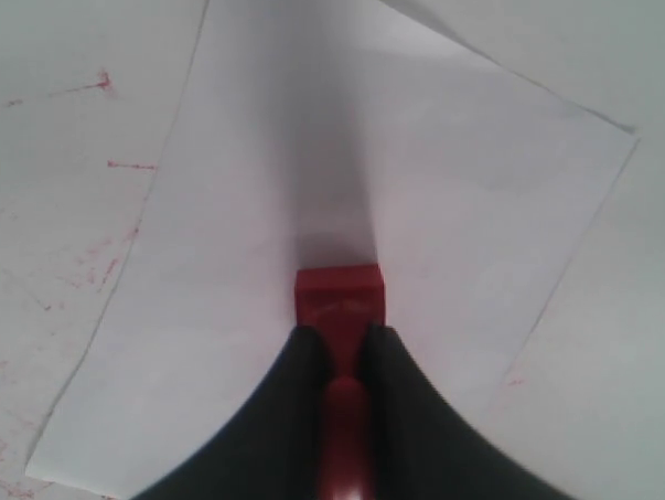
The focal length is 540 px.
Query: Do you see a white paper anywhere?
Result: yes
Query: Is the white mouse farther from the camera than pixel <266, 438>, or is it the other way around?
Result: white mouse not found
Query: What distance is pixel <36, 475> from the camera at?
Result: about 14.5 centimeters
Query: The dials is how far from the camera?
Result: no dials in view
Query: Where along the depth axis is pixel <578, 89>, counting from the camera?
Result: about 12.4 centimeters
